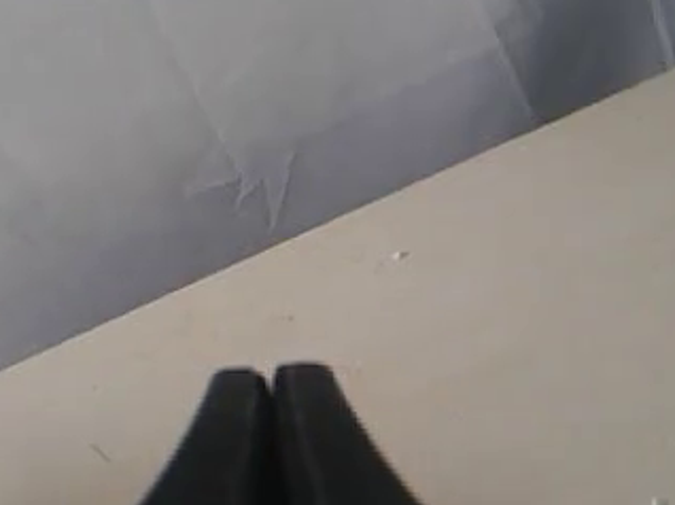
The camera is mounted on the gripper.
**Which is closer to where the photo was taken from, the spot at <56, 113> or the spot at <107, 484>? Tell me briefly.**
I'd say the spot at <107, 484>.

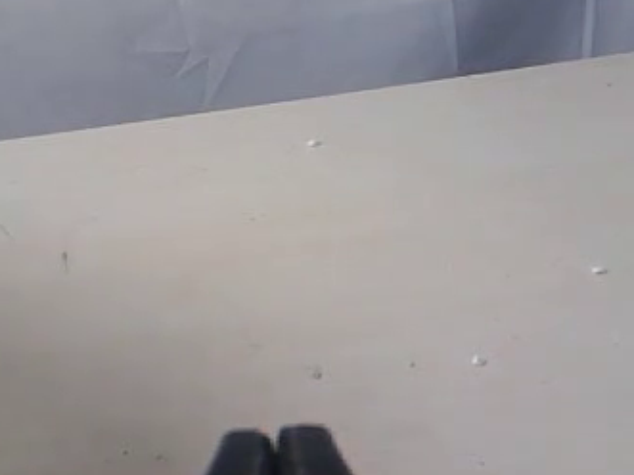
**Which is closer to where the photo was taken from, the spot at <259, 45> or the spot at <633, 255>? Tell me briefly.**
I'd say the spot at <633, 255>.

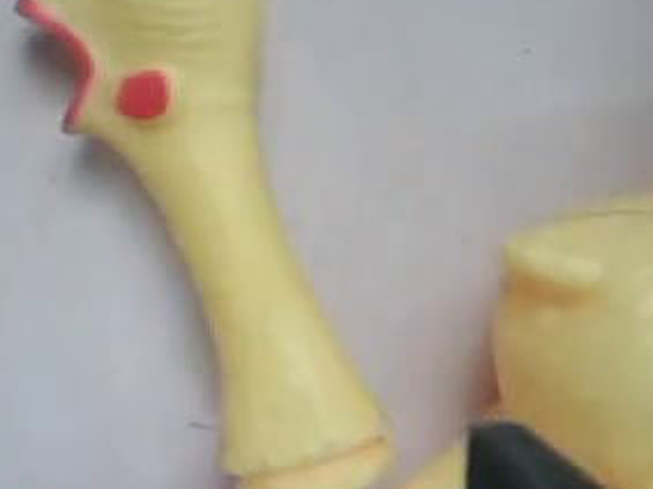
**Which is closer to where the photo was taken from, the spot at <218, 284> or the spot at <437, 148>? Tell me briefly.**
I'd say the spot at <218, 284>.

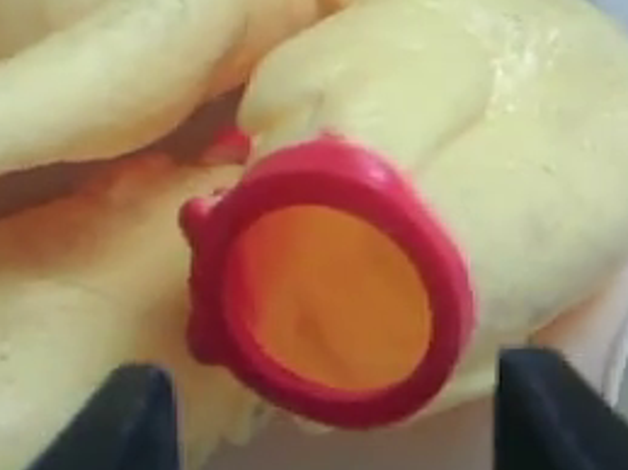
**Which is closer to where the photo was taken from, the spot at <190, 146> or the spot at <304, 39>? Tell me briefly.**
I'd say the spot at <304, 39>.

